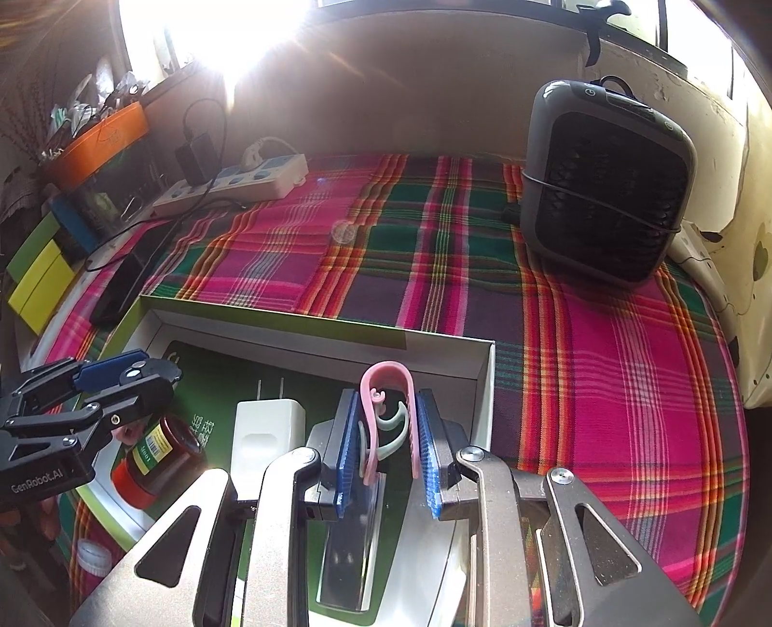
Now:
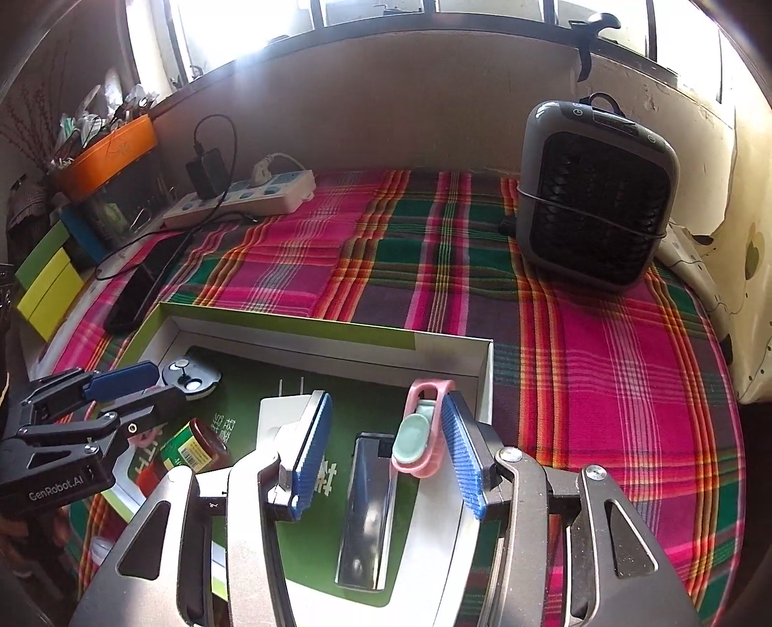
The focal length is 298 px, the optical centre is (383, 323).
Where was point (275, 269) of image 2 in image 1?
[261, 257]
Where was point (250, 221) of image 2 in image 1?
[239, 207]
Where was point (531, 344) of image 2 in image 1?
[535, 343]
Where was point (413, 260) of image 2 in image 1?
[408, 248]
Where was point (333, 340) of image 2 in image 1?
[317, 337]
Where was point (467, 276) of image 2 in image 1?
[467, 267]
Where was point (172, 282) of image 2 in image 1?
[158, 273]
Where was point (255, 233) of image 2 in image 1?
[243, 219]
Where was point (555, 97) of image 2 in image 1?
[564, 77]
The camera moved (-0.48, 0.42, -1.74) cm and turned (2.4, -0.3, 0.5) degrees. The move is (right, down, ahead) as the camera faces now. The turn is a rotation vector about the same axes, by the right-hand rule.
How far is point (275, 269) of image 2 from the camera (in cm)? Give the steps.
Match in image 1: (261, 257)
Lens distortion: too large to triangulate
Depth ≈ 24.9 cm
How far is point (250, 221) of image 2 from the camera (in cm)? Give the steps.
Match in image 1: (239, 207)
Lens distortion: too large to triangulate
Depth ≈ 31.7 cm
